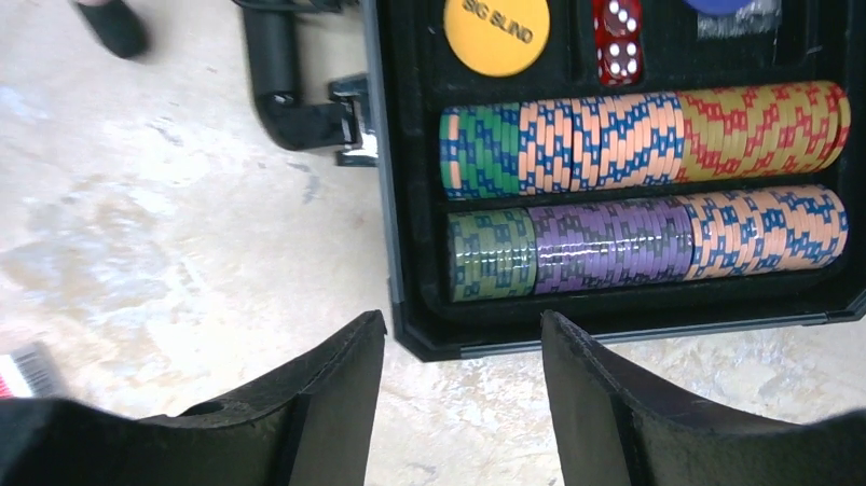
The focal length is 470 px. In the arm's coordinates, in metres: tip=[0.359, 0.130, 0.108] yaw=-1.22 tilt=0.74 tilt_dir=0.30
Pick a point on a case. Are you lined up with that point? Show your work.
Case: at (842, 40)
Spot straight below the gripper: (455, 315)
Gap right in the picture ≈ 0.164 m
Gap up in the picture ≈ 0.118 m
Picture right, in the arm's axes = (cos(yaw), sin(yaw)) = (cos(-1.22), sin(-1.22)) = (0.344, -0.939)
Picture up, in the arm's axes = (-sin(yaw), cos(yaw)) = (0.939, 0.344)
Move = gap right · picture right + gap up · picture up = 0.164 · (0.344, -0.939) + 0.118 · (0.939, 0.344) = (0.167, -0.113) m
Goal = tip + move = (0.359, 0.130) + (0.167, -0.113) = (0.526, 0.017) m
Length of the move = √(0.167² + (-0.113)²) = 0.202 m
Lined up (within 0.02 m)? 0.202 ≥ 0.02, so no
